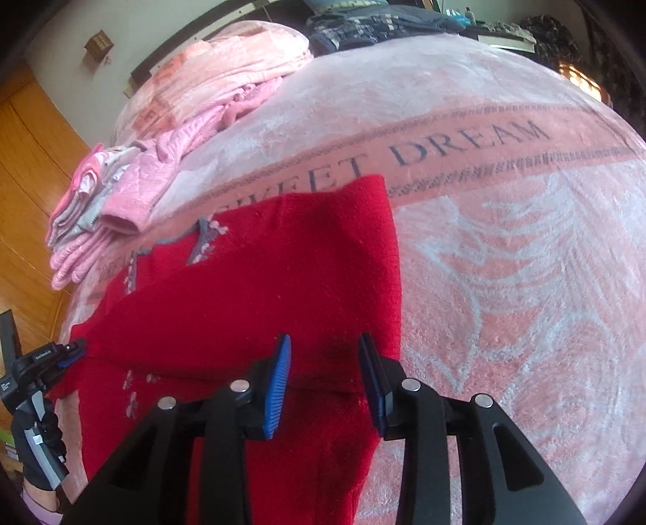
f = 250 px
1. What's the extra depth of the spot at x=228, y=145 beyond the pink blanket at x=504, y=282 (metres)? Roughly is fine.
0.28 metres
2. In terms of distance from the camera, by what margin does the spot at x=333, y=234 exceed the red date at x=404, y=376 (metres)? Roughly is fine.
not found
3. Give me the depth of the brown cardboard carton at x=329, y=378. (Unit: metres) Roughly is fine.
not in view
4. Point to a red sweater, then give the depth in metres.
x=258, y=282, 0.17 metres
